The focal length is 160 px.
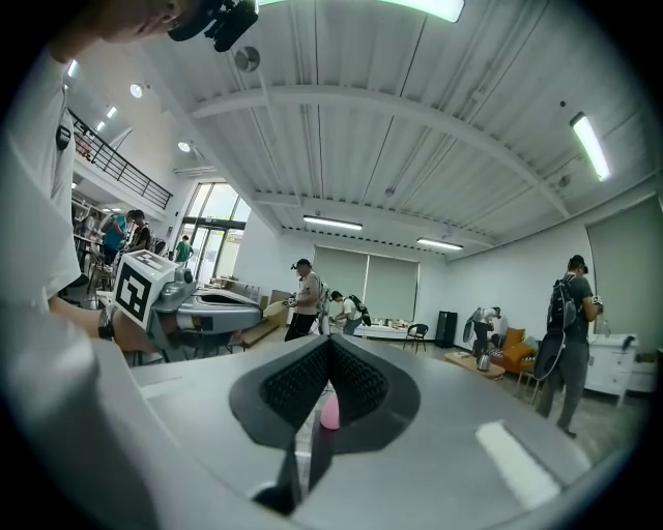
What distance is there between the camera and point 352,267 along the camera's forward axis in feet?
15.78

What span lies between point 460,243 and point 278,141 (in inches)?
188.39

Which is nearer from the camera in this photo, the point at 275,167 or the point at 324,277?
the point at 275,167

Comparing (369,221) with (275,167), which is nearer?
(275,167)

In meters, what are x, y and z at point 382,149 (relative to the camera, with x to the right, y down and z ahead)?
(0.605, -1.314, 1.583)

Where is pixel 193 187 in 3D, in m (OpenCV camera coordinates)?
(-6.577, -3.439, 5.585)

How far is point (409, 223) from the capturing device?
2.83m

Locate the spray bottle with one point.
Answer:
(329,411)

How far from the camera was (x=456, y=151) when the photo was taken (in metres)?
1.30

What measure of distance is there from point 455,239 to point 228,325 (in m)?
4.73

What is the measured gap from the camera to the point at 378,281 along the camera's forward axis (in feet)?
15.51

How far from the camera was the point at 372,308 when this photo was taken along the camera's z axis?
4572mm

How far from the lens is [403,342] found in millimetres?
3986

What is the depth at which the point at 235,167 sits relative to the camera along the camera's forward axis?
2092 millimetres

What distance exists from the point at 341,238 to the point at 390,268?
1.82 m

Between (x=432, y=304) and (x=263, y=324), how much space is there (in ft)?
16.54

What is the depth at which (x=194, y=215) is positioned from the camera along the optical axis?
5355 millimetres

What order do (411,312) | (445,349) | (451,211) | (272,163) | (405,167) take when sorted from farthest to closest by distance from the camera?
(411,312) → (445,349) → (451,211) → (272,163) → (405,167)
